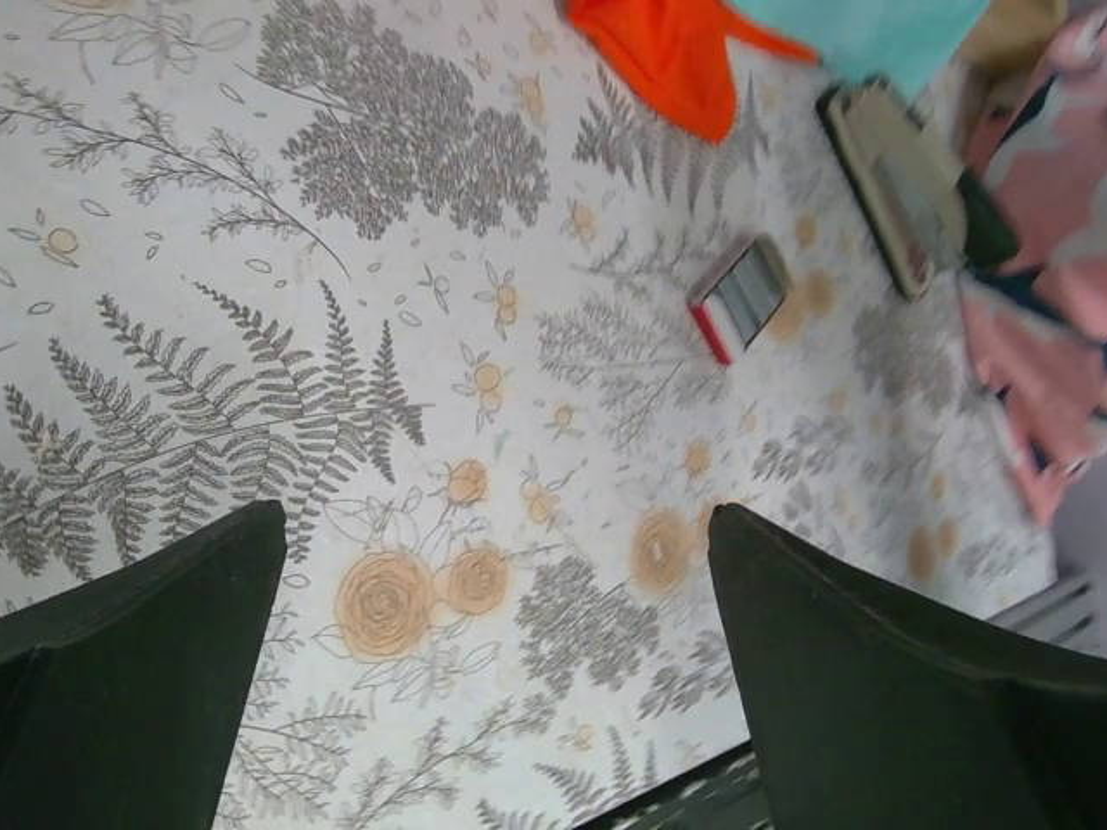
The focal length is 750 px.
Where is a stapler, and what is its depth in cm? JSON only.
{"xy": [934, 217], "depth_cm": 47.2}
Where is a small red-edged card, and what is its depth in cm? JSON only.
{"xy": [735, 298], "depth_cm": 39.1}
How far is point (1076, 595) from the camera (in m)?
0.674
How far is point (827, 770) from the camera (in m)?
0.096
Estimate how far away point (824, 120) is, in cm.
46.5
